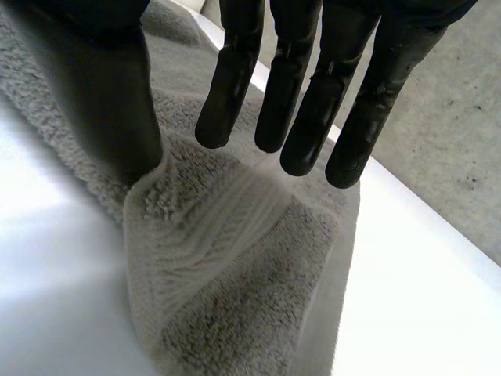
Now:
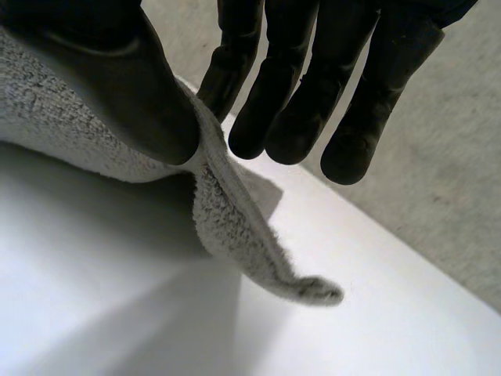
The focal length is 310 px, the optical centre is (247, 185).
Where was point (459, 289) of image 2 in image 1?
out of view
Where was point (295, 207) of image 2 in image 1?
[423, 246]
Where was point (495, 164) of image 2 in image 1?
out of view
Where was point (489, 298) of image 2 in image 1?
out of view
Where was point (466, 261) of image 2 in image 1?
out of view
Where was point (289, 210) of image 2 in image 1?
[418, 249]
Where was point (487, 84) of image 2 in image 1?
out of view
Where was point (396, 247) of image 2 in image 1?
out of view
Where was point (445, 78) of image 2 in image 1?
out of view
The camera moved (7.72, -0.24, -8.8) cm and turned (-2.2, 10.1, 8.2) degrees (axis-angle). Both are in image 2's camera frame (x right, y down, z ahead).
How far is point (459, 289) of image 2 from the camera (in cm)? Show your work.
Match in image 1: out of view, so can't triangulate
Depth by eye ~ 56.2 cm
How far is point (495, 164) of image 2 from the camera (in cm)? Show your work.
Match in image 1: out of view, so can't triangulate
Depth by eye ~ 52.8 cm
